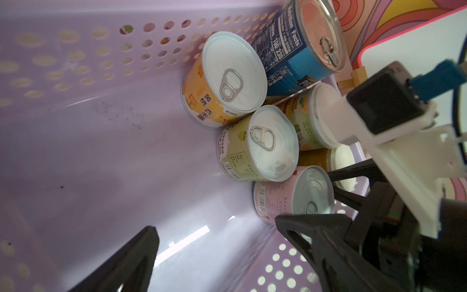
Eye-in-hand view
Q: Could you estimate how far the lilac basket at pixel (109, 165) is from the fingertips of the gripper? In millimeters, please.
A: 120
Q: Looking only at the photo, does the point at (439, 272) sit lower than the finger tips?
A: yes
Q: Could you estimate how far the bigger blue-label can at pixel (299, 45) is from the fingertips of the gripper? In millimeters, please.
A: 154
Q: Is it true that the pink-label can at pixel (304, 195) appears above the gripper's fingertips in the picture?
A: yes
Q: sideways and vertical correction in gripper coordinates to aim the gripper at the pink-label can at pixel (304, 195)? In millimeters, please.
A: 74 to the right / 36 down
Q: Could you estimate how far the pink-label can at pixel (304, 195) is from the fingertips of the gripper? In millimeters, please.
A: 108
